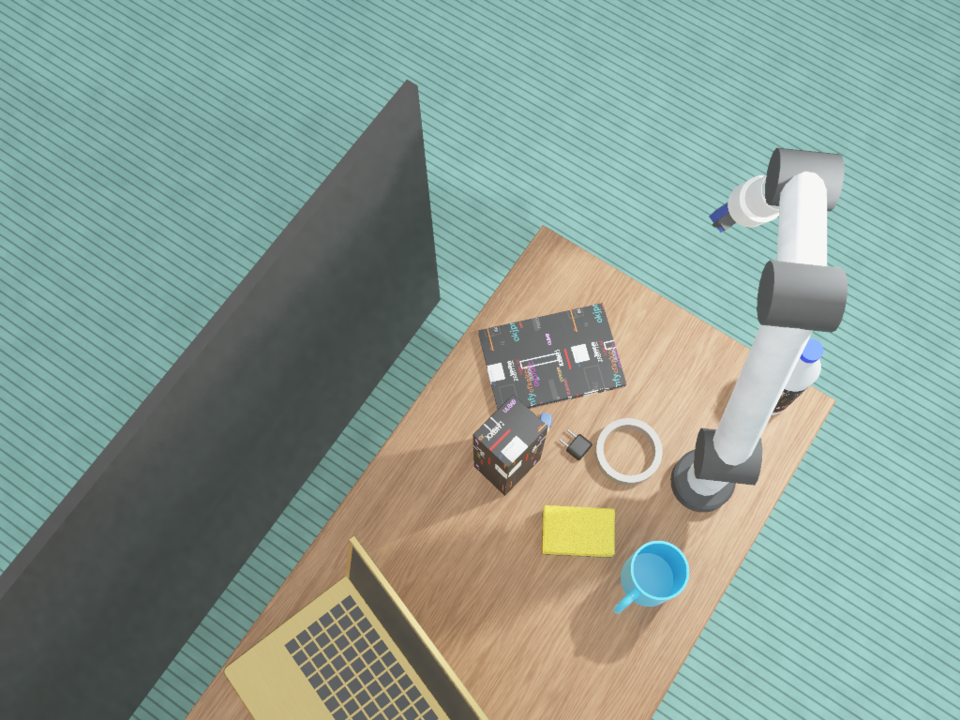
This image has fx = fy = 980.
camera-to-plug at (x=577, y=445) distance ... 1.4 m
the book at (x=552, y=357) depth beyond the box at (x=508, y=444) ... 0.2 m
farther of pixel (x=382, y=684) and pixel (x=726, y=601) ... Pixel (x=726, y=601)
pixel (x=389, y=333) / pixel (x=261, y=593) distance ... 0.6 m
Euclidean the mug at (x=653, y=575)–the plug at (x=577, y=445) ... 0.2 m
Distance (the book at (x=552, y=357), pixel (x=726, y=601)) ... 0.8 m
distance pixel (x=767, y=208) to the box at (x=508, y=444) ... 0.4 m
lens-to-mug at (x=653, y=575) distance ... 1.4 m
